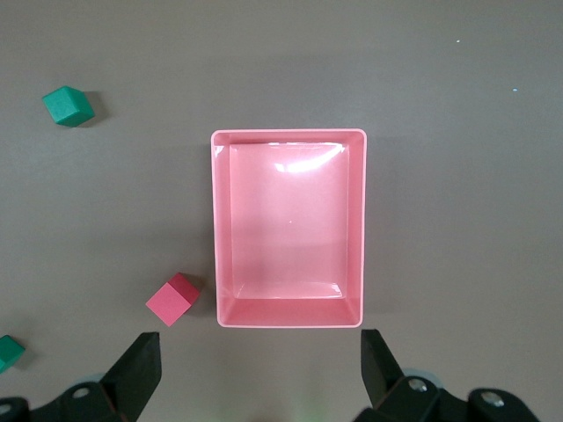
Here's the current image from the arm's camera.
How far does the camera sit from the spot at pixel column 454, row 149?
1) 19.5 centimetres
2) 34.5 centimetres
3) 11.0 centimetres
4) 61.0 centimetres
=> 4)
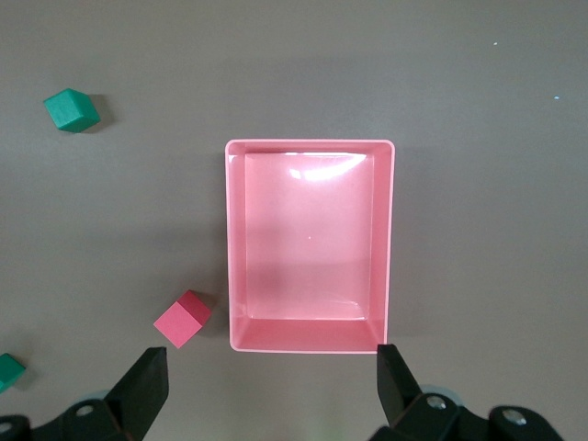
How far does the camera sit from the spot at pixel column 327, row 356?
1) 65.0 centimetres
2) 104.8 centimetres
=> 1)
